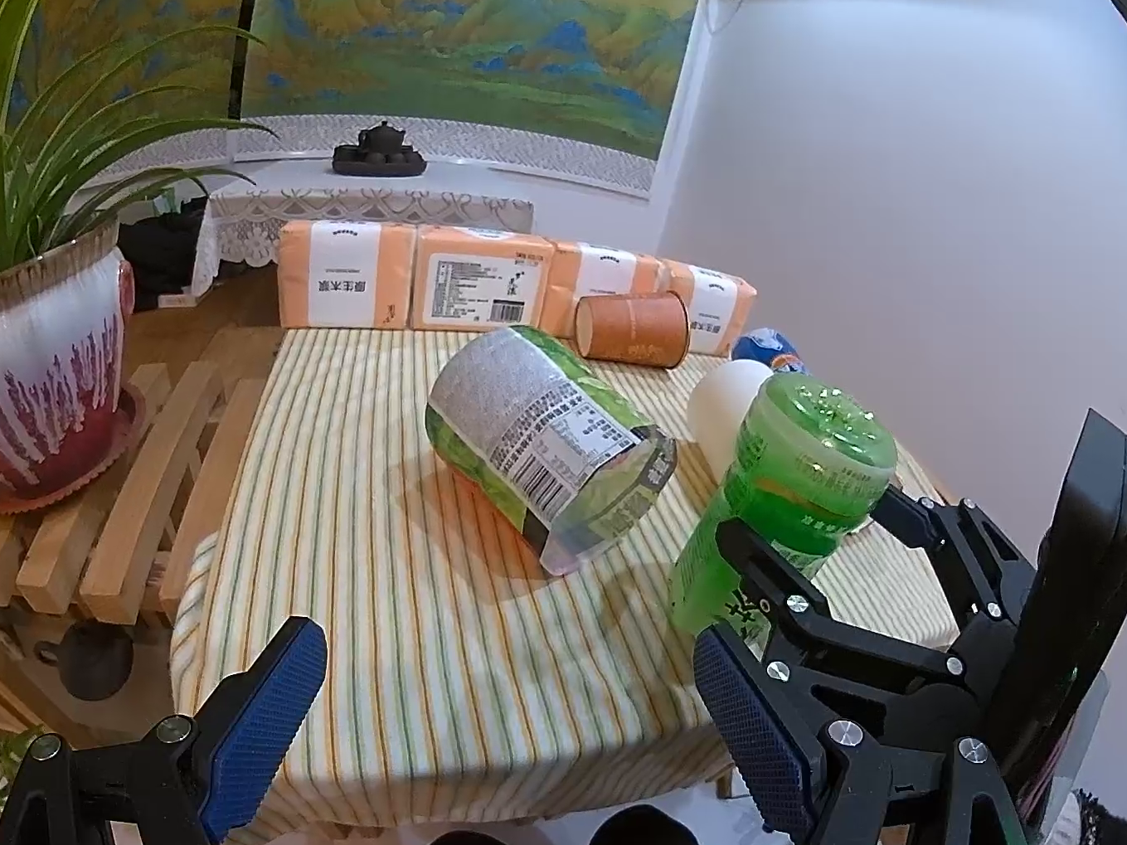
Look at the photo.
Q1. What's the biggest dimension of the object at (550,444)? Give it in centimetres. Just the number.
A1. 12.2

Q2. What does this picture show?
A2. A black gripper reaches over a cloth-covered table holding a green bottle, a fallen container, an orange cup and a row of orange and white packs, with a potted plant to the left.

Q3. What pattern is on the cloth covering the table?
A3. Thin coloured stripes

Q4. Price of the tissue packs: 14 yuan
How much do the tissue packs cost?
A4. 14 yuan

Q5. How wide must the gripper open to fit around the object at (550,444)? Give it in centimetres. Just the number.
A5. 7.0

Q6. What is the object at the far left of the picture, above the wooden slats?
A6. It is a green leafy plant in a white and red pot.

Q7. How far away from the viewer does the object at (550,444) sit? Give it in centimetres. Just the number.
A7. 19.9

